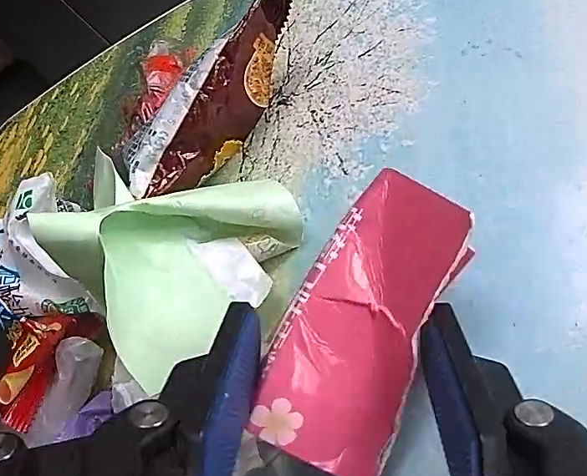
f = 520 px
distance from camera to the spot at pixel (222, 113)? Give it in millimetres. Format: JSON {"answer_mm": 204}
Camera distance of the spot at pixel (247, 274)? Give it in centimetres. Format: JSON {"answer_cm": 15.5}
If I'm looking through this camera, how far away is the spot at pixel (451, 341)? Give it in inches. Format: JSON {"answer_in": 4.0}
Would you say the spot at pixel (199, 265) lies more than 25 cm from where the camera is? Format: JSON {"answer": false}
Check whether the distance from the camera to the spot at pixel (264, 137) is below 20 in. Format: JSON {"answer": true}
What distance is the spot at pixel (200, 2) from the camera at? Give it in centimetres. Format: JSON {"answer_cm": 30.7}
